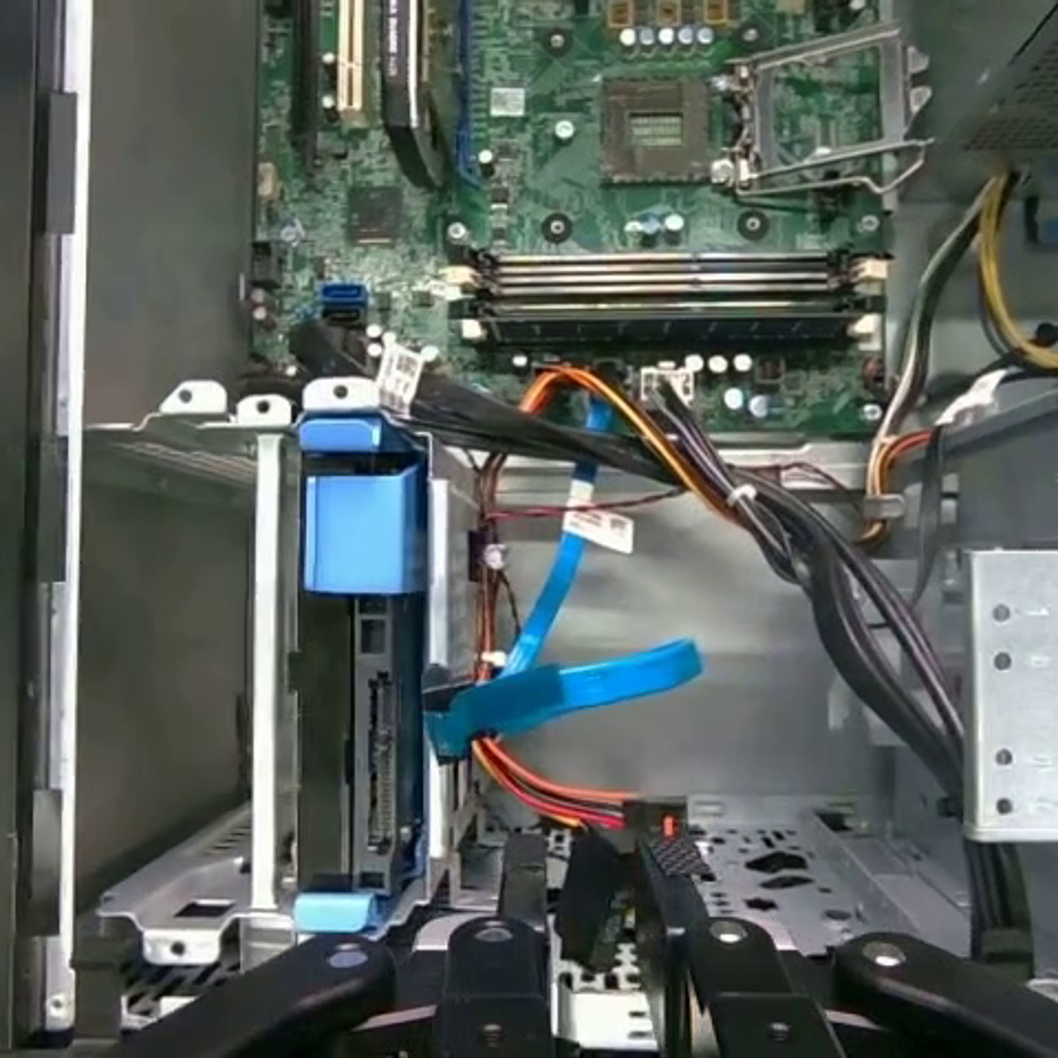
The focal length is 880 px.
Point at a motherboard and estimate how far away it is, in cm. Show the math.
Position in the image: (508, 188)
Endpoints: (256, 188), (885, 224)
Apparent size = √((885 - 256)² + (224 - 188)²) = 630 px
Real size ≈ 24.3 cm
Depth = focal length · real size / apparent size = 880 · 24.3 / 630 = 33.9 cm
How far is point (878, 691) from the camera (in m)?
0.220
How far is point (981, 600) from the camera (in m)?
0.182
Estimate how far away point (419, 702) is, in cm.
21.3
